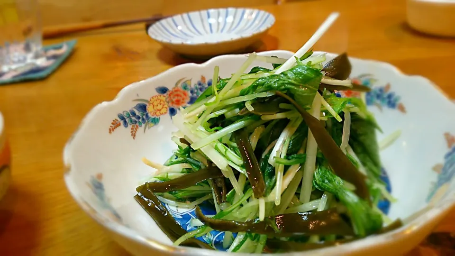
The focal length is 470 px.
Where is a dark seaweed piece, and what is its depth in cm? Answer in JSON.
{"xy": [285, 224], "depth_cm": 17.6}
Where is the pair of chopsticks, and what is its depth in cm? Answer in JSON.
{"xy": [95, 26], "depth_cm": 42.1}
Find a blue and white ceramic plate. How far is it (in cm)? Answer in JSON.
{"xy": [212, 31], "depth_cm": 37.5}
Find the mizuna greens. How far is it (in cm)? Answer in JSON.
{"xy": [273, 159], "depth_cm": 18.9}
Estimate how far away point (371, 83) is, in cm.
24.2
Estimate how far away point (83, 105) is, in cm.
29.1
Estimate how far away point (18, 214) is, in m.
0.21
